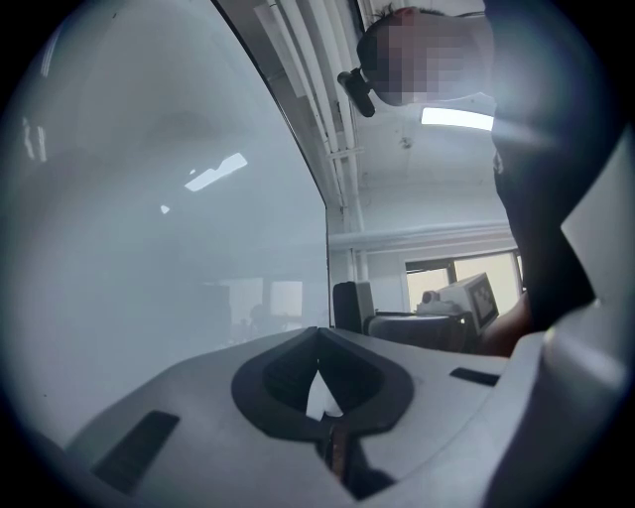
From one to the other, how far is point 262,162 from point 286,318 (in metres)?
0.29

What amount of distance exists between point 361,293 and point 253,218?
0.17 meters

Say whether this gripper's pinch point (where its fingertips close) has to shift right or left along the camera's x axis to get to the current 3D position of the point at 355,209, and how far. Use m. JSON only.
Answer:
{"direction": "right", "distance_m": 0.539}

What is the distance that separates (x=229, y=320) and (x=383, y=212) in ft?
8.28

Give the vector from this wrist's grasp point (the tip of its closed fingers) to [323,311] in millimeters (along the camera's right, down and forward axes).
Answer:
(14, 157, 423)

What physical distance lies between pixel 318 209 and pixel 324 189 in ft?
6.46

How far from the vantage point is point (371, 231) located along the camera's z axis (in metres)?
1.90

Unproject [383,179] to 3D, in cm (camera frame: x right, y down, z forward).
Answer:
(119.1, -137.2, 243.8)

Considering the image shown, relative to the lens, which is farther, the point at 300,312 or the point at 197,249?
the point at 300,312

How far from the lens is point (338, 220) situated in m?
2.44

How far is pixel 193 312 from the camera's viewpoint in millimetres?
106

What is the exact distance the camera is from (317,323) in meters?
0.45

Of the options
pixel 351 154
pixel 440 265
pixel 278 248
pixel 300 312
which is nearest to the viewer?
pixel 278 248

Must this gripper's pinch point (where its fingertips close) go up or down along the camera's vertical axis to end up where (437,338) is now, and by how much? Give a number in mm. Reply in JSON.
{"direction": "down", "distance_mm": 38}

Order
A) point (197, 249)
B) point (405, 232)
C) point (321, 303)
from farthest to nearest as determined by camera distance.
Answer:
point (405, 232) → point (321, 303) → point (197, 249)

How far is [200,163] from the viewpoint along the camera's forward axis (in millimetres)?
116

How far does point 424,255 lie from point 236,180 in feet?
8.97

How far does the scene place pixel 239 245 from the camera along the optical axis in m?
0.17

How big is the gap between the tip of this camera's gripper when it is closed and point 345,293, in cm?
5.5

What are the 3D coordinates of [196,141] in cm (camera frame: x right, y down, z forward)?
(-12.5, -11.7, 10.7)

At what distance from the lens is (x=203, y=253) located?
0.12m

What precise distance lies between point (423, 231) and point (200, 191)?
85.80 inches

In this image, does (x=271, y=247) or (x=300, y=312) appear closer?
(x=271, y=247)

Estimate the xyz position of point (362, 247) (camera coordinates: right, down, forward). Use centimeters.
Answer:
(63.3, -9.5, 207.6)

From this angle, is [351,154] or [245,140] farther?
[351,154]

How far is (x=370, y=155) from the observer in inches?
79.65

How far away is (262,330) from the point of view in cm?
19.6
